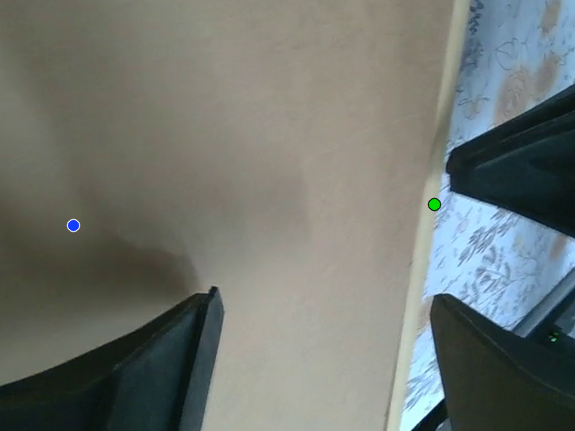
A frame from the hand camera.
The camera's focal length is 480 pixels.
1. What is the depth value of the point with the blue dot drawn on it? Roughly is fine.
It's about 0.13 m away.
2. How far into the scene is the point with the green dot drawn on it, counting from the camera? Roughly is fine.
0.24 m.
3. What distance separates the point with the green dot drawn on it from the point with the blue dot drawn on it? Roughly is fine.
~0.17 m
